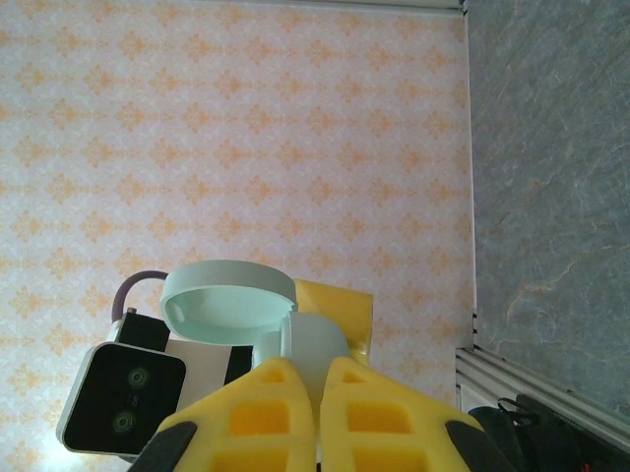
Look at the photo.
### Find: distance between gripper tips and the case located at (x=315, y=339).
roughly 1 centimeter

